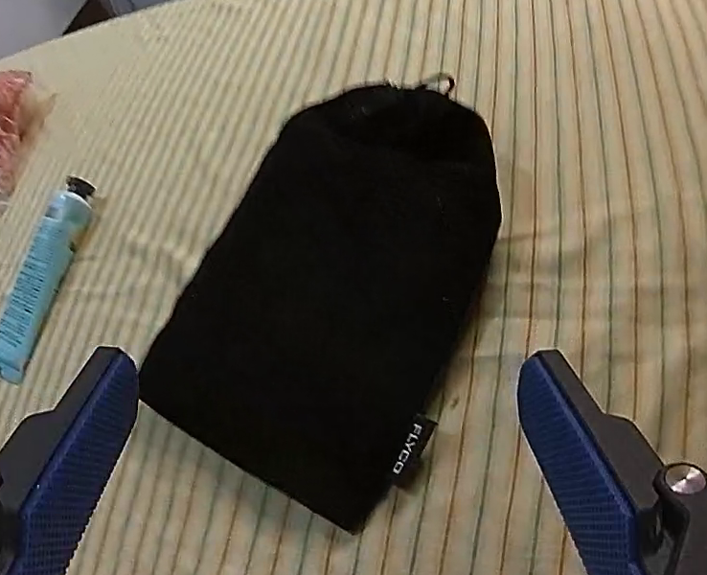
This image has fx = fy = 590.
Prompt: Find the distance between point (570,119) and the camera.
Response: 215 millimeters

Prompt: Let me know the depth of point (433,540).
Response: 163 millimeters

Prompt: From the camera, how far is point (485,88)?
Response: 238 millimeters

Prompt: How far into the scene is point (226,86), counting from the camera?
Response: 300 millimeters

